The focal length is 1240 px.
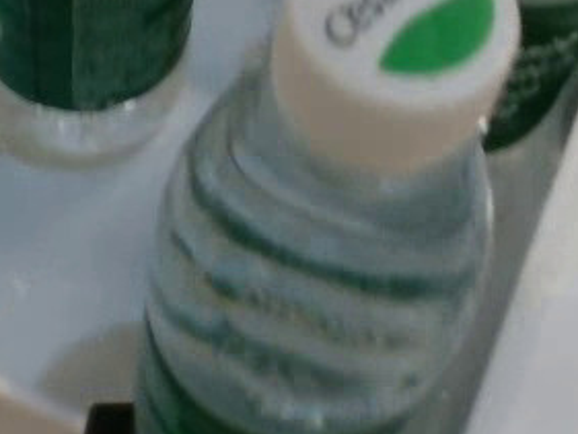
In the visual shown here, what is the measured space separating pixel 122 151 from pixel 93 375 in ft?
0.232

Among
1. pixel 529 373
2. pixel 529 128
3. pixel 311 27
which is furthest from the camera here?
pixel 529 128

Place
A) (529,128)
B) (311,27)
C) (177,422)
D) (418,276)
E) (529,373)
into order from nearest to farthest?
(311,27) < (418,276) < (177,422) < (529,373) < (529,128)

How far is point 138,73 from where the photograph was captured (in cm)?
33.5

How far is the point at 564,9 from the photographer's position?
0.302 metres

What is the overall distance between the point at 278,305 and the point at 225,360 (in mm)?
19

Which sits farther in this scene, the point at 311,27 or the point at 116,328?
the point at 116,328

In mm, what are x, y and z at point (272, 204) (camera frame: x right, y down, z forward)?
(-3, -2, 195)

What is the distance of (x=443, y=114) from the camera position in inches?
6.66

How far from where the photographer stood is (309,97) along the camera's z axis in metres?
0.172

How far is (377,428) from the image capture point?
0.774ft

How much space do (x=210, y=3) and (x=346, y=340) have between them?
0.221m

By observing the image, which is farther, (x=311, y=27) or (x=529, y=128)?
(x=529, y=128)

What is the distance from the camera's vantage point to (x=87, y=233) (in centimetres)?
36.3

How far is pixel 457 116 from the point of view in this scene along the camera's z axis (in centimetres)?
17.1

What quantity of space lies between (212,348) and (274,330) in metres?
0.014

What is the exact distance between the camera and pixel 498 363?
274 millimetres

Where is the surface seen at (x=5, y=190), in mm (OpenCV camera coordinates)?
(-85, -8, 366)

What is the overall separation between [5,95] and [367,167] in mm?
194

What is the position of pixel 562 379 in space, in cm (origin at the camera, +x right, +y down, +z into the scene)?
(6.2, 3.7, 29.4)

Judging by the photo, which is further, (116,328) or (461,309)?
(116,328)

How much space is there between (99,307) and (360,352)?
154 mm

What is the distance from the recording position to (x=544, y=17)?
0.302m
